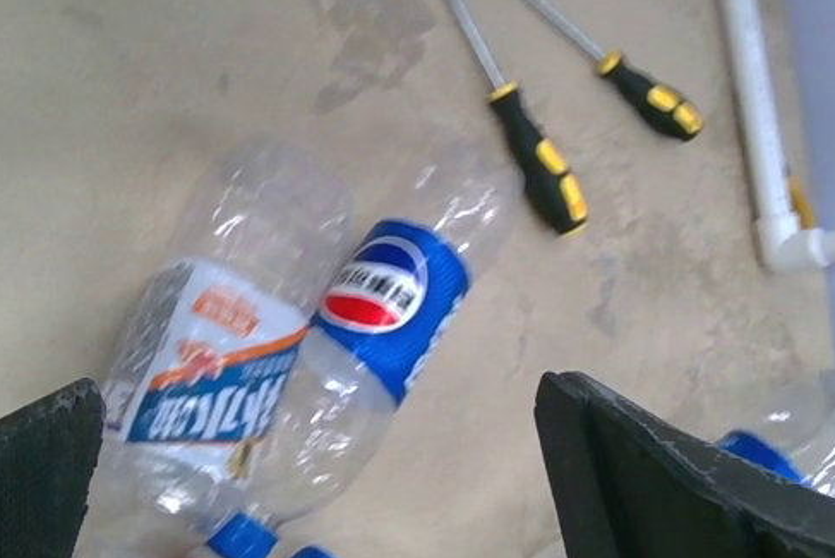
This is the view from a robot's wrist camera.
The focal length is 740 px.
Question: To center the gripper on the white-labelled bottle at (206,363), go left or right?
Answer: left

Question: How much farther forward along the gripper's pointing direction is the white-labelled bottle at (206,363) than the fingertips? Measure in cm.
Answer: 7.3 cm

